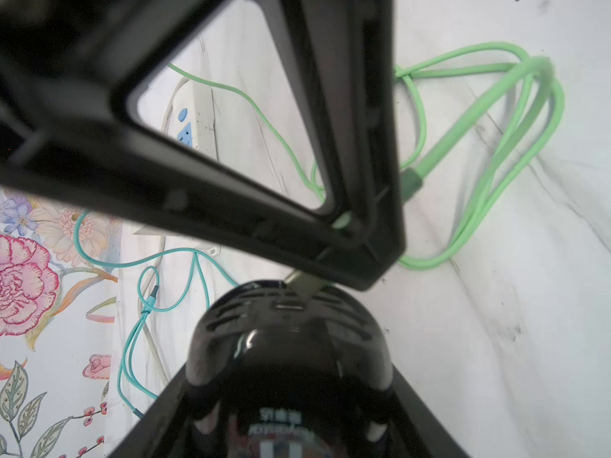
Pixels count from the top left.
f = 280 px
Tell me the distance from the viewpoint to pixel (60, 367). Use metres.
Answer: 0.492 m.
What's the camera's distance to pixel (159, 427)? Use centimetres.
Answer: 6.5 cm.
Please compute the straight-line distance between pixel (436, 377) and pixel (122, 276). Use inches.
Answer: 21.3 in.
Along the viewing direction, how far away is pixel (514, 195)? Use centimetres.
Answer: 15.0 cm.
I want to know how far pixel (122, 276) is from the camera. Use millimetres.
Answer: 507 mm.
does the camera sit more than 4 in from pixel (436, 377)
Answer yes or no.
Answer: Yes.
